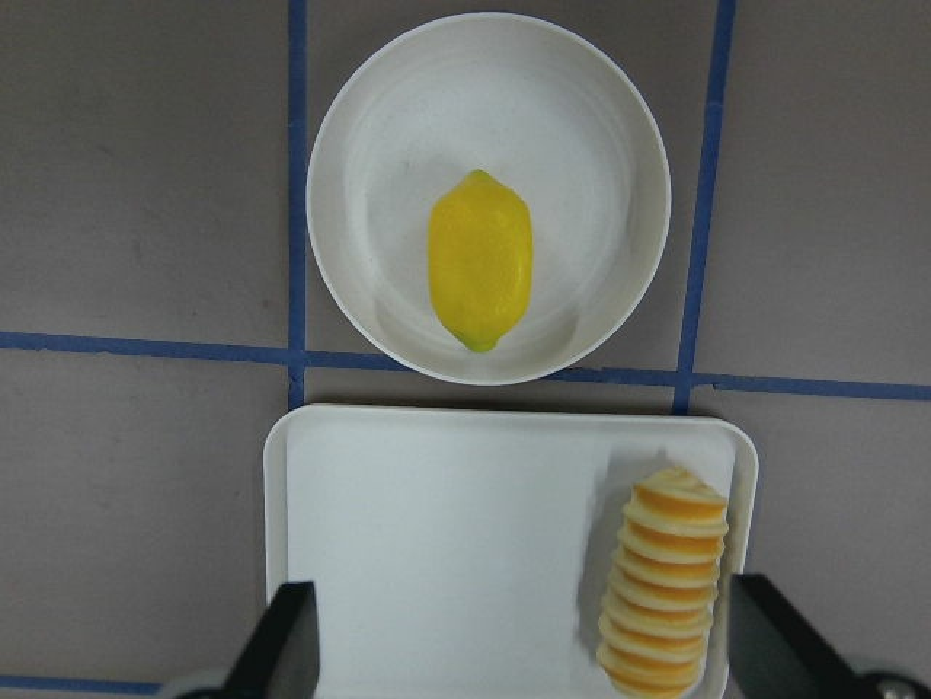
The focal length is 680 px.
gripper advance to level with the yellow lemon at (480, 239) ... 0.185 metres.
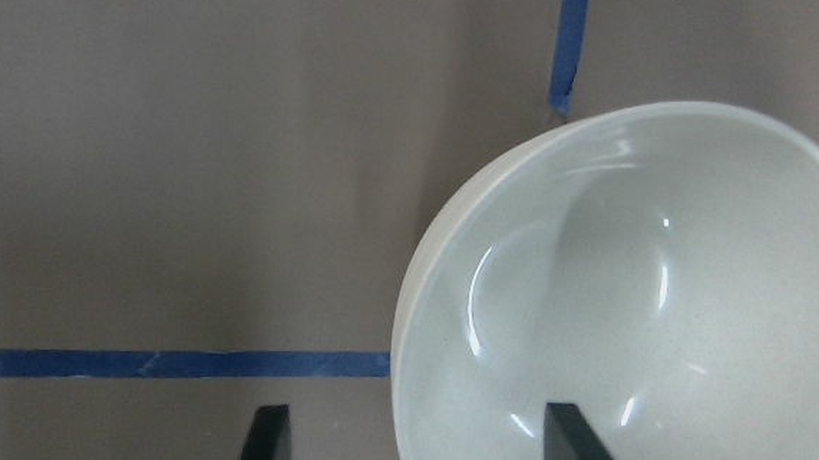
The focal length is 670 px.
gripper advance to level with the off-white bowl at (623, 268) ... 0.099 metres.
